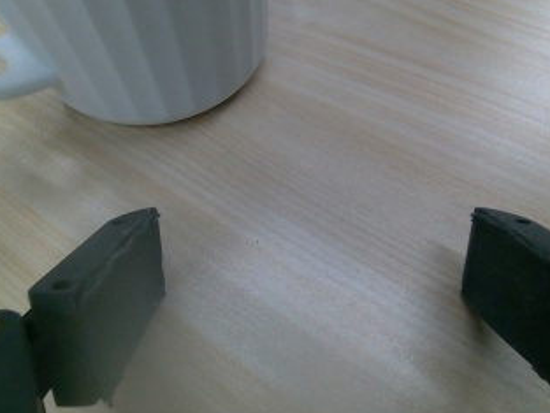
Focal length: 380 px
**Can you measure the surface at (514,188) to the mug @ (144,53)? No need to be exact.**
114 mm.

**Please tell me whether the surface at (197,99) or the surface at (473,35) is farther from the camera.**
The surface at (473,35).

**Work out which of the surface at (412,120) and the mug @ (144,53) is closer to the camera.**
The mug @ (144,53).

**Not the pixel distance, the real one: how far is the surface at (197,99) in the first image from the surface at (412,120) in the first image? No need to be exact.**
71 mm.

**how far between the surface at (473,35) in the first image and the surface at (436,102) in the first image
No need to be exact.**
41 mm.

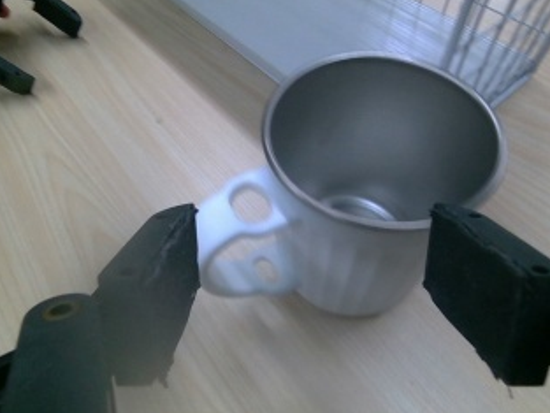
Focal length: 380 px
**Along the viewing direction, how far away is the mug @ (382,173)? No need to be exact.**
206 mm.

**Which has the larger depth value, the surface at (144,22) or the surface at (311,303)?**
The surface at (144,22).

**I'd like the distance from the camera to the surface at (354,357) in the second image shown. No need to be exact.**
190 mm.

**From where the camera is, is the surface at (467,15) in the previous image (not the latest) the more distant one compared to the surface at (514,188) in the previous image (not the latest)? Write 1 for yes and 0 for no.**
1

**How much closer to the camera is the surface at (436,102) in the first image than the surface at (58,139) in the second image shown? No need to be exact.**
151 mm.

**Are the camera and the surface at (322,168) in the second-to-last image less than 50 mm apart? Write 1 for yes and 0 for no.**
0

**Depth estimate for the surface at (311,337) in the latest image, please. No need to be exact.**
196 mm.

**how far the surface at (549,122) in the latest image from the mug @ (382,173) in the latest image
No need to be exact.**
157 mm.

